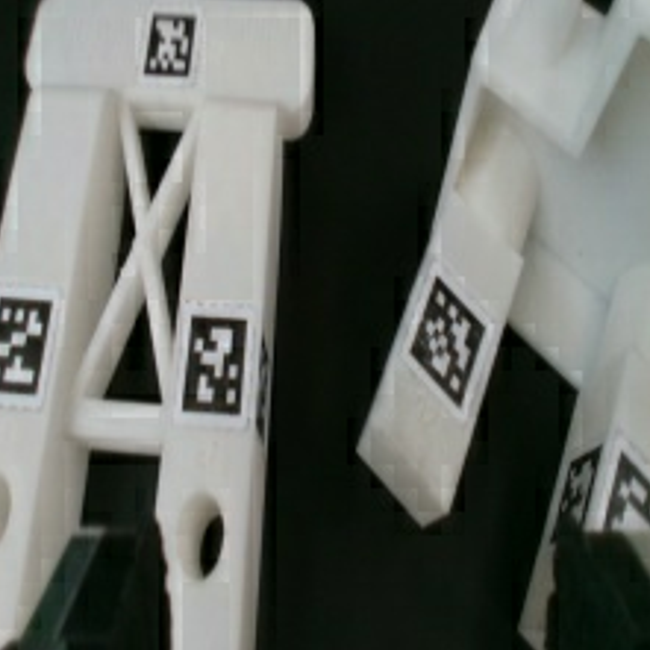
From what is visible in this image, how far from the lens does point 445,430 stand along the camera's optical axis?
0.509 ft

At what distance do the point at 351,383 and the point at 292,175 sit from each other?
6.2cm

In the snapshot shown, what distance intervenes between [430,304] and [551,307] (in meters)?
0.063

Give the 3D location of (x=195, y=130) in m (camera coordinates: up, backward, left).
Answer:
(0.045, -0.191, 0.053)

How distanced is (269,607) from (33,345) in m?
0.099

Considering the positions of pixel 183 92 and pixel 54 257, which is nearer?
pixel 54 257

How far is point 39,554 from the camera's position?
155 millimetres

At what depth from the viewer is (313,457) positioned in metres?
0.182

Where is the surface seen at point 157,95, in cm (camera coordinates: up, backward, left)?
(5.5, -19.9, 7.2)

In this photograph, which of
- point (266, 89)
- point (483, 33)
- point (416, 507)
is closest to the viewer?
point (483, 33)

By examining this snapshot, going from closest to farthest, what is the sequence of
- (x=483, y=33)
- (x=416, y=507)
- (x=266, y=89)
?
(x=483, y=33) < (x=416, y=507) < (x=266, y=89)

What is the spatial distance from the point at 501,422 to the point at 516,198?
49mm

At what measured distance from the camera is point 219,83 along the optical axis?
0.199 m

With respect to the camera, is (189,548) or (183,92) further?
(183,92)

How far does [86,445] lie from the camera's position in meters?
0.181

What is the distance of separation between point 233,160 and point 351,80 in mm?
71

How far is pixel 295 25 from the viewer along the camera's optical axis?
206mm

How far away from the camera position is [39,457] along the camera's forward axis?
15.6cm

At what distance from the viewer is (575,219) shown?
182 mm

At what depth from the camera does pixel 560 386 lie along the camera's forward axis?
0.187 metres

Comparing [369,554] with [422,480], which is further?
[369,554]

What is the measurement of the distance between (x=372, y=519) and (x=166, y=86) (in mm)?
133

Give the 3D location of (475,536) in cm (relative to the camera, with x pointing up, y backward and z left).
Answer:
(-4.5, -17.5, -5.6)
